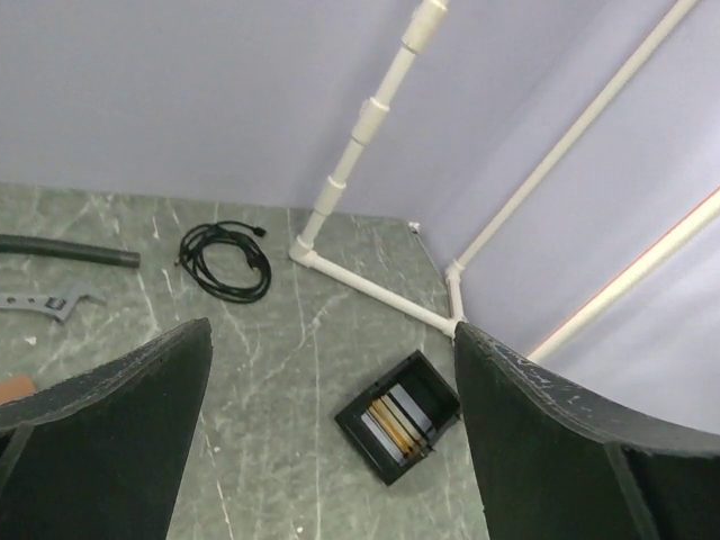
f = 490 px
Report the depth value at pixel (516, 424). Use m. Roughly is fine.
0.09 m
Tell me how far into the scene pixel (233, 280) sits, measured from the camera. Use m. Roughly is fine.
0.79 m
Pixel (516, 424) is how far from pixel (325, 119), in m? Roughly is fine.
0.81 m
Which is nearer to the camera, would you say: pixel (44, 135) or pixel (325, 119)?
pixel (44, 135)
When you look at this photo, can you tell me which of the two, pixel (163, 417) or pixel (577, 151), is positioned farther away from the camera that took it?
pixel (577, 151)
